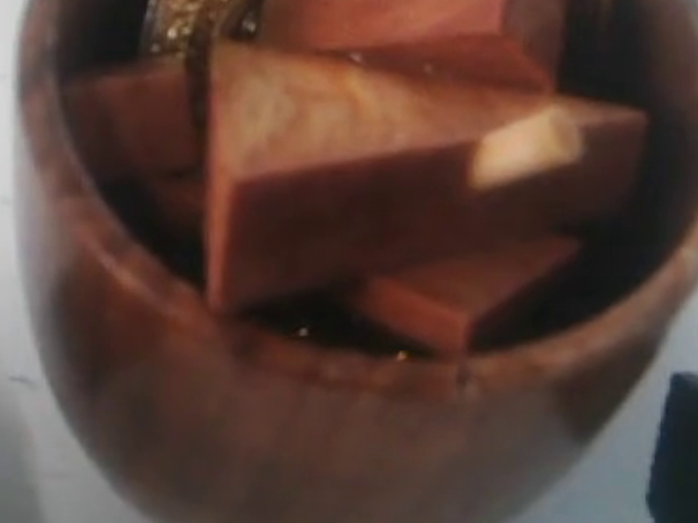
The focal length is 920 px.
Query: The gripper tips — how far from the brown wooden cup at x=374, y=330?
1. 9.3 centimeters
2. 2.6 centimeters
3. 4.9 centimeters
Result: 3. 4.9 centimeters
